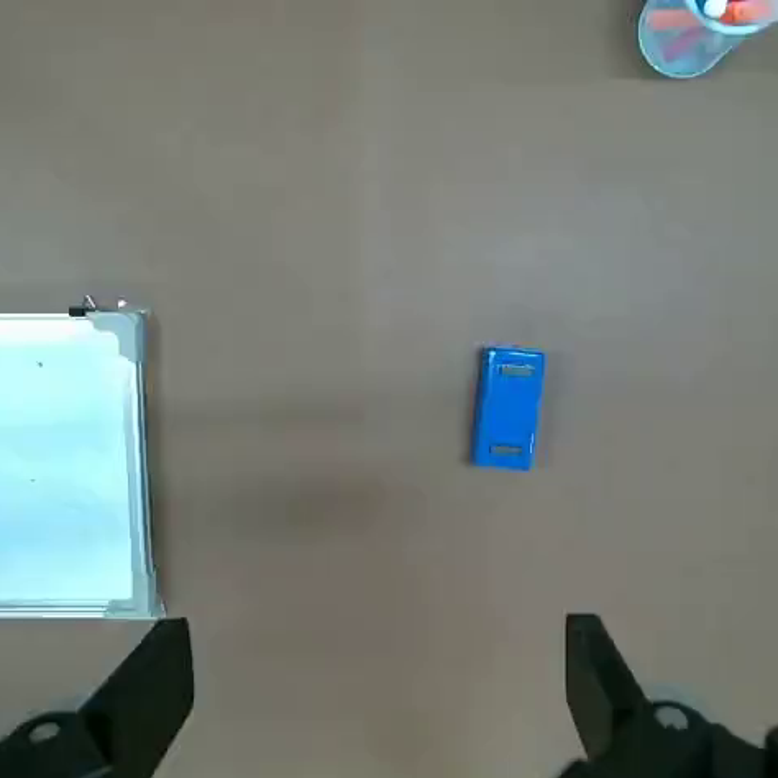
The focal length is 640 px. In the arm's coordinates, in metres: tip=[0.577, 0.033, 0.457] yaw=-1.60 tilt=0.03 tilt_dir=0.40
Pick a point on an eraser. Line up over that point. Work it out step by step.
Eraser: at (511, 407)
Spot straight below the gripper: (417, 410)
Gap right in the picture ~ 0.085 m
Gap up in the picture ~ 0.006 m
Picture right, in the arm's axes = (cos(yaw), sin(yaw)) = (cos(-1.60), sin(-1.60)) = (-0.029, -1.000)
Picture up, in the arm's axes = (-sin(yaw), cos(yaw)) = (1.000, -0.029)
Move = gap right * picture right + gap up * picture up = 0.085 * (-0.029, -1.000) + 0.006 * (1.000, -0.029) = (0.004, -0.085) m
Goal = tip + move = (0.577, 0.033) + (0.004, -0.085) = (0.581, -0.052) m
Distance to move = sqrt(0.004**2 + (-0.085)**2) = 0.085 m
Lined up already (within 0.02 m)? 0.085 >= 0.02, so no
